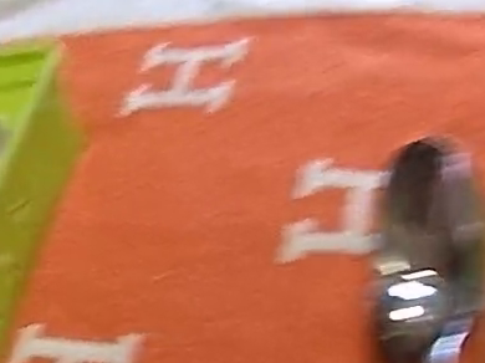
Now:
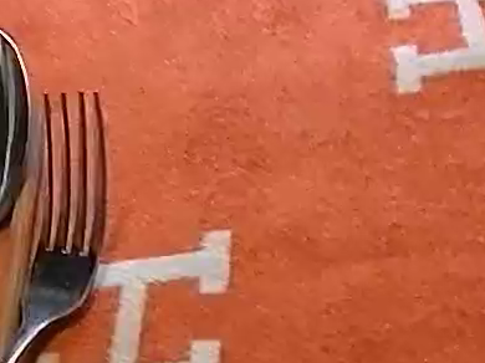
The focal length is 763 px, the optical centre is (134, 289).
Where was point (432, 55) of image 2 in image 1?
out of view
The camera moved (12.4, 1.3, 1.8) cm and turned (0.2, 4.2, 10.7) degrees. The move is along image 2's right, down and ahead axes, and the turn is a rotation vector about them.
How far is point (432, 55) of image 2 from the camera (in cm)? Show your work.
Same point in image 1: out of view, so can't triangulate
Depth by eye ≈ 18.0 cm
